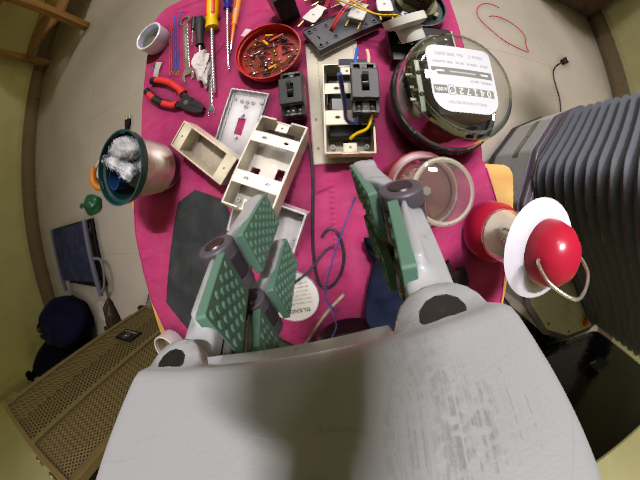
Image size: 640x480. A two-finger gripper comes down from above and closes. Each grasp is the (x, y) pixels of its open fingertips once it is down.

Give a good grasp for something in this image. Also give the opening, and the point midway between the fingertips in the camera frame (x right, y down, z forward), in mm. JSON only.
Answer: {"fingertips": [[168, 115], [187, 81]], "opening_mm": 70, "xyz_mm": [-254, -253, 357]}

